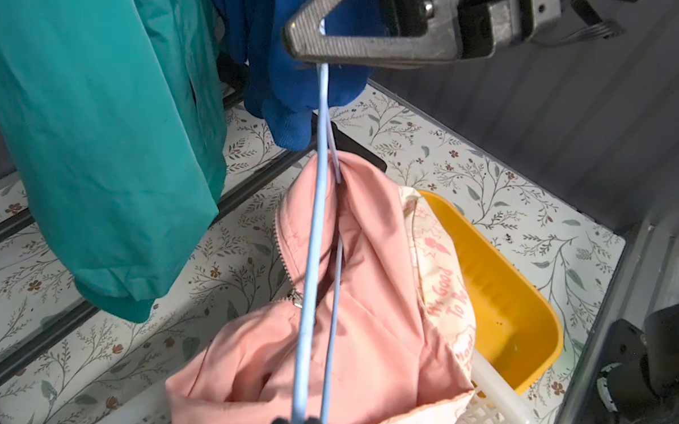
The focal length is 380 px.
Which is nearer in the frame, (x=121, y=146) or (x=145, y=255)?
(x=121, y=146)

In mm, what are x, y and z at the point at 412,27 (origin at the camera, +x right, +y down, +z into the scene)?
(33, -81, 187)

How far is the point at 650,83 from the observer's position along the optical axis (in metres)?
0.58

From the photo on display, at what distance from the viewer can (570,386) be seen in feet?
1.60

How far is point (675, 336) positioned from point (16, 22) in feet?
1.81

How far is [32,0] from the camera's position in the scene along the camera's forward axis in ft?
0.45

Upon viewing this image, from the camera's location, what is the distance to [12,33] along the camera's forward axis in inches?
5.55

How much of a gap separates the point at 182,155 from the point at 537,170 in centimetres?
68.8

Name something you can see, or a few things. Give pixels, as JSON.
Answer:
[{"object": "pale blue hanger", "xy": [311, 263]}]

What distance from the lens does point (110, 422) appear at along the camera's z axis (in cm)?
26.7

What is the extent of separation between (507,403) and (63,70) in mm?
395

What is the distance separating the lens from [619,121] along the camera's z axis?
0.63m

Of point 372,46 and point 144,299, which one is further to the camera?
point 144,299

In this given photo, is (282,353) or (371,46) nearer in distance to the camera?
(371,46)

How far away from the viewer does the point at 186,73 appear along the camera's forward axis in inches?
10.73

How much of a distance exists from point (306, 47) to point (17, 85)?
13.0 cm

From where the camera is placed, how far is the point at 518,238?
0.61 m

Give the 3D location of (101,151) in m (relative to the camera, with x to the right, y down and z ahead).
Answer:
(-0.124, -0.029, 0.184)
